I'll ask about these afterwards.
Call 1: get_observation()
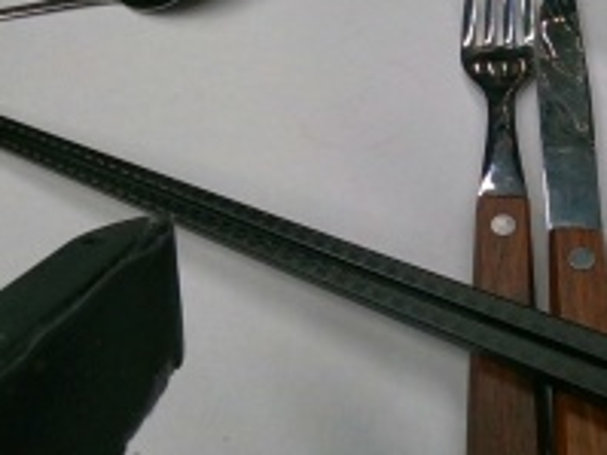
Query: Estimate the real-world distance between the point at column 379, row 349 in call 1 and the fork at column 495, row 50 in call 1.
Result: 4.0 in.
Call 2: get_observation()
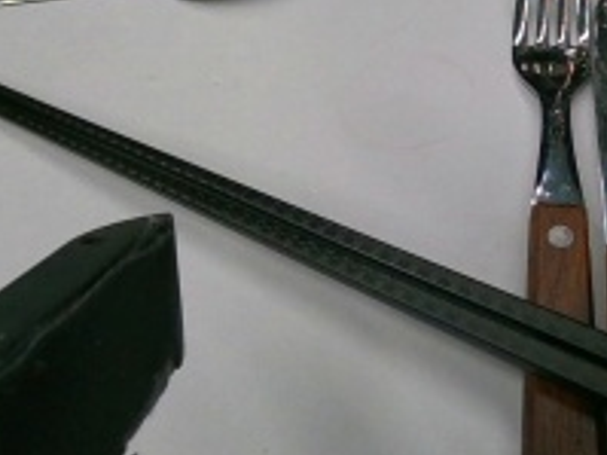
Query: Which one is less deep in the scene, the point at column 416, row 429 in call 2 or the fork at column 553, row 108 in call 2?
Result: The point at column 416, row 429 in call 2.
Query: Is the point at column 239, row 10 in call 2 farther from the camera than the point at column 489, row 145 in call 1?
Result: Yes.
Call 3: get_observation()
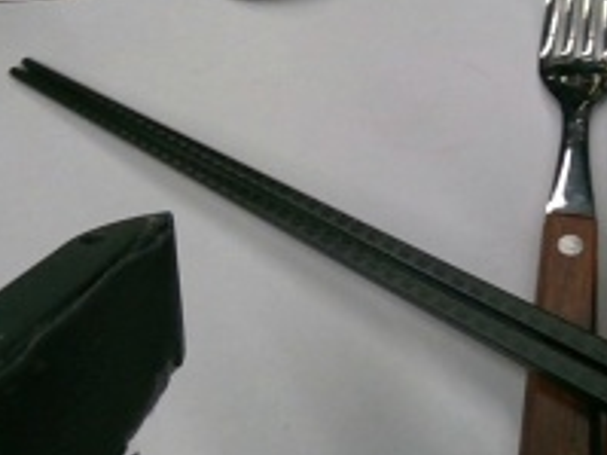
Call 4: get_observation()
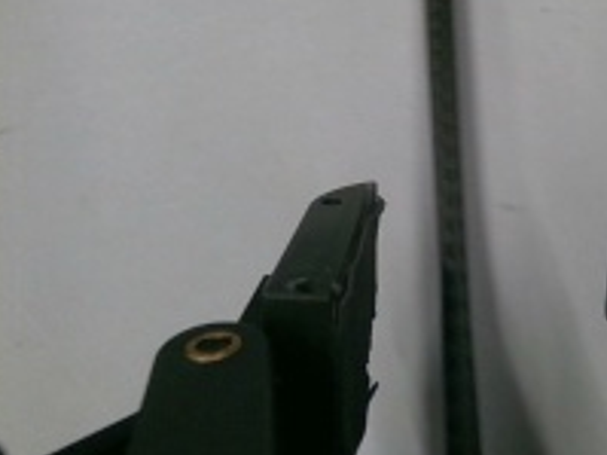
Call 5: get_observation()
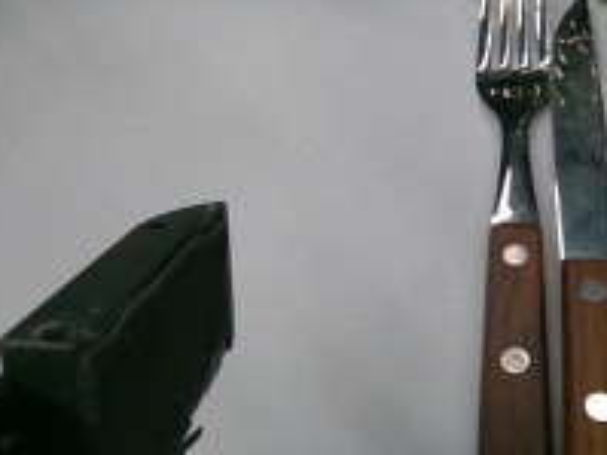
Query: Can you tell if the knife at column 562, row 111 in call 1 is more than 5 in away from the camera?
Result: Yes.
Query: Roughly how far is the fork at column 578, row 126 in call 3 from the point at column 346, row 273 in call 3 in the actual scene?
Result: 3.0 in.
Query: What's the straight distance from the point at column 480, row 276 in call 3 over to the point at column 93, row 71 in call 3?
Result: 6.0 in.
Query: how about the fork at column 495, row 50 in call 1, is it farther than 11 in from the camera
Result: No.
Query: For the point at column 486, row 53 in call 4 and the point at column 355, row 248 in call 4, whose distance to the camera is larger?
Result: The point at column 486, row 53 in call 4.
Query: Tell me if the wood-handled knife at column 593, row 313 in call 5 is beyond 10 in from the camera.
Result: No.
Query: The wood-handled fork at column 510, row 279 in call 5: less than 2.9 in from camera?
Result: No.
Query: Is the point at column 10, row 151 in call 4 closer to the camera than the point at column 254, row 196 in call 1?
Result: Yes.
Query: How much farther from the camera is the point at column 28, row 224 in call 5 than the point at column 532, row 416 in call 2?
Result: 3.4 in.
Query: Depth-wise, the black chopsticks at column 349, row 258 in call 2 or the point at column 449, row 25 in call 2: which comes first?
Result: The black chopsticks at column 349, row 258 in call 2.
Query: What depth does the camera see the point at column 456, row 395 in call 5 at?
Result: 5.7 in.
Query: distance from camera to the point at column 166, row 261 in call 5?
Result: 3.2 in.
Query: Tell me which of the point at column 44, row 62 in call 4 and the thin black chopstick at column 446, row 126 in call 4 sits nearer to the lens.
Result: The thin black chopstick at column 446, row 126 in call 4.
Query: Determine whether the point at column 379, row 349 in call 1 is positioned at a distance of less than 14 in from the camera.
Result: Yes.
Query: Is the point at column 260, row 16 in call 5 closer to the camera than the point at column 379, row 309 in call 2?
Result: No.
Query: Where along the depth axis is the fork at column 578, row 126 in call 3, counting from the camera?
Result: 6.9 in.
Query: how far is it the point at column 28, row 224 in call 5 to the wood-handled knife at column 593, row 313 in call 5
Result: 6.2 in.
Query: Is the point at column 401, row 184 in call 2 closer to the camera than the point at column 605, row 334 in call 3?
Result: No.
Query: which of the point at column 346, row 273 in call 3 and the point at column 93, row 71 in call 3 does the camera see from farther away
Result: The point at column 93, row 71 in call 3.
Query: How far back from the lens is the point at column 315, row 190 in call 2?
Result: 6.9 in.
